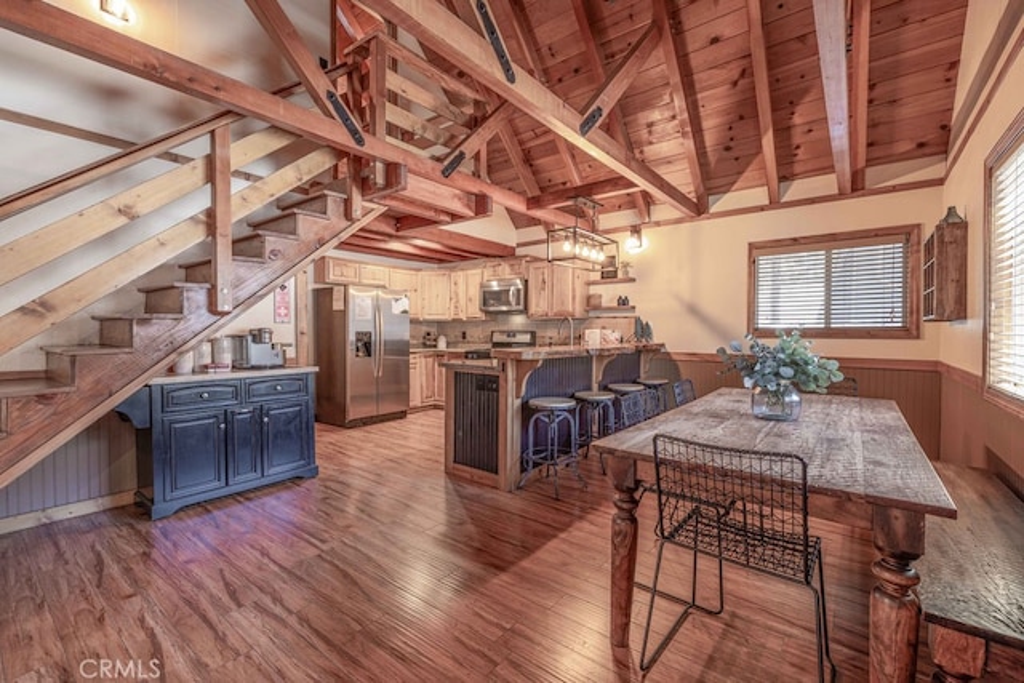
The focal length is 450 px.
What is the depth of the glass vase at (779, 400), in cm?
242.2
